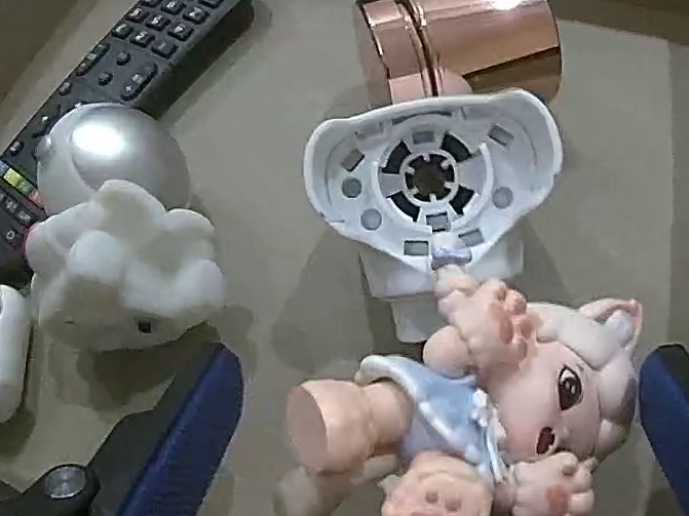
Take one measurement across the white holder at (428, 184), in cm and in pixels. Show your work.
Real size: about 5.0 cm
Edge pixels: (356, 242), (551, 116)
Size in the image = sqrt((551 - 356)^2 + (242 - 116)^2) = 232 px
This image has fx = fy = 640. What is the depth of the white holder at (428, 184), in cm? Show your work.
Distance from the camera = focal length * real size / size in the image = 640 * 5.0 / 232 = 13.8 cm
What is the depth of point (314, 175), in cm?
13.3
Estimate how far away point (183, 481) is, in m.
0.08
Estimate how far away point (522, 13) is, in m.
0.17
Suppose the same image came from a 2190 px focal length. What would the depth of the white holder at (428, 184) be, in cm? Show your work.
Distance from the camera = focal length * real size / size in the image = 2190 * 5.0 / 232 = 47.2 cm
